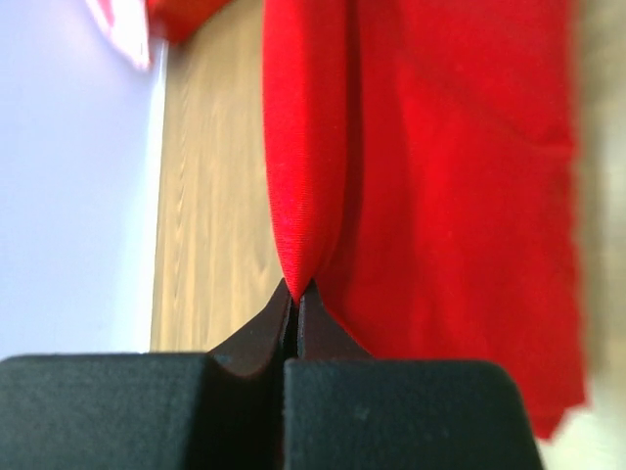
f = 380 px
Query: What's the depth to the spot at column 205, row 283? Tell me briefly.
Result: That's 44.8 cm.
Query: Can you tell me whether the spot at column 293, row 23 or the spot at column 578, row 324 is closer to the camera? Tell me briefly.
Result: The spot at column 293, row 23 is in front.
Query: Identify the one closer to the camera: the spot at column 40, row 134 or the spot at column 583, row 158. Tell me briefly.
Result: The spot at column 583, row 158, by the look of it.
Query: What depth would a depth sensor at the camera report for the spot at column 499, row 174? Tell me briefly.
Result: 19.4 cm, roughly.
